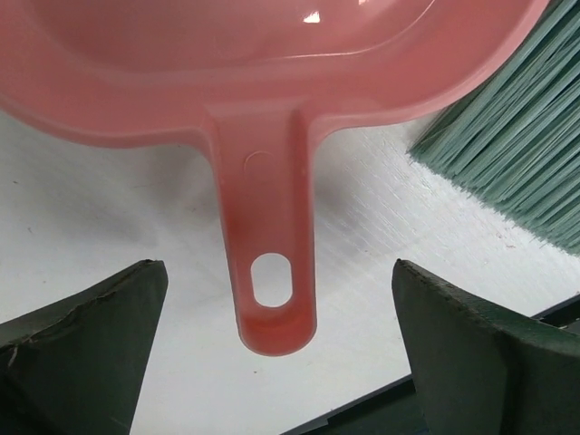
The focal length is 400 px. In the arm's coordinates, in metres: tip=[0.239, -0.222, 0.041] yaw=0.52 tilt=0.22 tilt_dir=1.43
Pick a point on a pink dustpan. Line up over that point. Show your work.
Pink dustpan: at (236, 77)
Going straight down, the gripper lands at: (277, 270)
Offset right in the picture ≈ -0.009 m
Offset up in the picture ≈ 0.066 m
Picture right, in the arm's axes = (cos(yaw), sin(yaw)) = (cos(0.52), sin(0.52)) = (0.868, 0.497)
Picture up, in the arm's axes = (-sin(yaw), cos(yaw)) = (-0.497, 0.868)
Move = offset right × picture right + offset up × picture up = -0.009 × (0.868, 0.497) + 0.066 × (-0.497, 0.868) = (-0.041, 0.053) m
Target = tip + move = (0.239, -0.222) + (-0.041, 0.053) = (0.198, -0.169) m
Length of the move = √((-0.041)² + 0.053²) = 0.067 m
Lined up already (within 0.02 m)? 0.067 ≥ 0.02, so no
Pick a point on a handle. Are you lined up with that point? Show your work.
Handle: at (260, 213)
Going straight down, the gripper lands at: (277, 270)
Offset right in the picture ≈ -0.006 m
Offset up in the picture ≈ 0.036 m
Picture right, in the arm's axes = (cos(yaw), sin(yaw)) = (cos(0.52), sin(0.52)) = (0.868, 0.497)
Picture up, in the arm's axes = (-sin(yaw), cos(yaw)) = (-0.497, 0.868)
Move = offset right × picture right + offset up × picture up = -0.006 × (0.868, 0.497) + 0.036 × (-0.497, 0.868) = (-0.023, 0.028) m
Target = tip + move = (0.239, -0.222) + (-0.023, 0.028) = (0.216, -0.194) m
Length of the move = √((-0.023)² + 0.028²) = 0.036 m
Lined up (within 0.02 m)? 0.036 ≥ 0.02, so no
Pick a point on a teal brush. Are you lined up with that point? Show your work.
Teal brush: at (543, 142)
Going straight down, the gripper lands at: (277, 270)
Offset right in the picture ≈ 0.105 m
Offset up in the picture ≈ 0.037 m
Picture right, in the arm's axes = (cos(yaw), sin(yaw)) = (cos(0.52), sin(0.52)) = (0.868, 0.497)
Picture up, in the arm's axes = (-sin(yaw), cos(yaw)) = (-0.497, 0.868)
Move = offset right × picture right + offset up × picture up = 0.105 × (0.868, 0.497) + 0.037 × (-0.497, 0.868) = (0.073, 0.084) m
Target = tip + move = (0.239, -0.222) + (0.073, 0.084) = (0.312, -0.138) m
Length of the move = √(0.073² + 0.084²) = 0.111 m
Lined up (within 0.02 m)? 0.111 ≥ 0.02, so no
